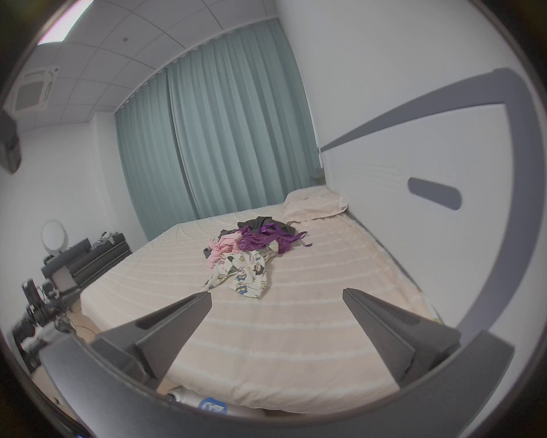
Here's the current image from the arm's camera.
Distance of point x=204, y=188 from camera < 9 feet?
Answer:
yes
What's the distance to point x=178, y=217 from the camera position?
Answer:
approximately 6.8 feet
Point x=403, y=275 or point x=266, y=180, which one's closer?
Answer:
point x=403, y=275
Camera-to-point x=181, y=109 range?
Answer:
approximately 5.0 feet
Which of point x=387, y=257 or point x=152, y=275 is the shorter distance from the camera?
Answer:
point x=387, y=257
